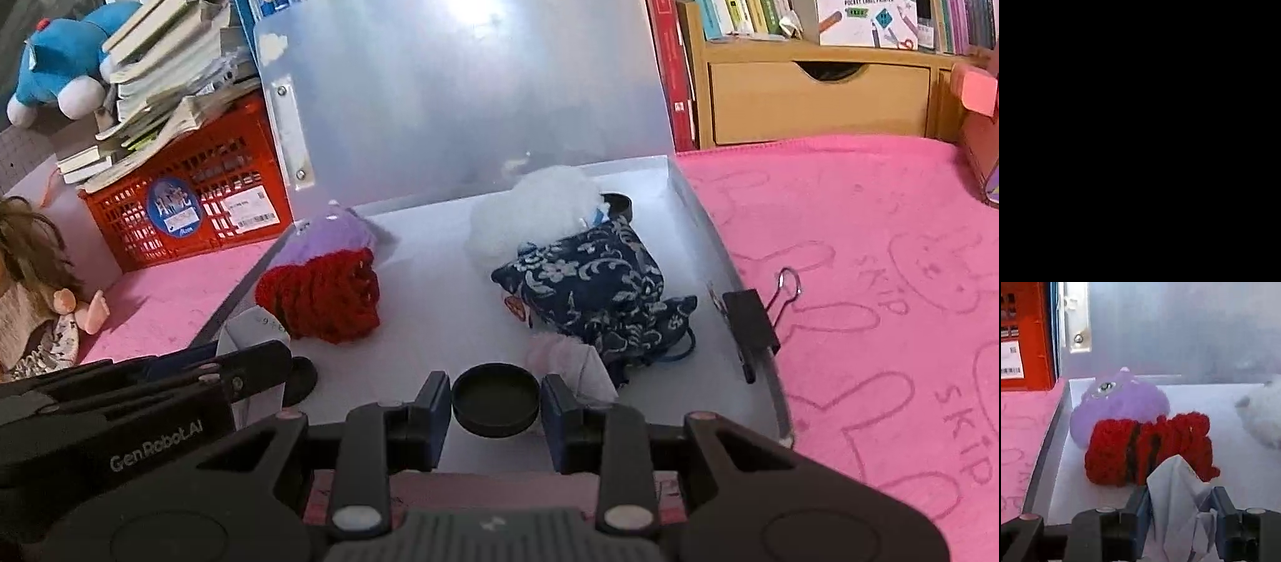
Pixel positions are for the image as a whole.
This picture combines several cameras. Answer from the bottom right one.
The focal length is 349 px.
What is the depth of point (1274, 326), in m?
0.376
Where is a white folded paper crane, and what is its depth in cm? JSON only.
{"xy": [1181, 522], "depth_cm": 13.7}
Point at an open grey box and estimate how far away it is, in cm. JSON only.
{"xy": [1274, 494], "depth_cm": 23.6}
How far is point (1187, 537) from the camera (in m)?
0.135
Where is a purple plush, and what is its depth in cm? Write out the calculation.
Location: (1118, 405)
Endpoints: (1069, 421), (1157, 386)
Apparent size = √((1157 - 1069)² + (421 - 386)²) = 95 px
Real size ≈ 7.6 cm
Distance from the camera = focal length · real size / apparent size = 349 · 7.6 / 95 = 27.9 cm
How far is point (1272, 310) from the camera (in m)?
0.372
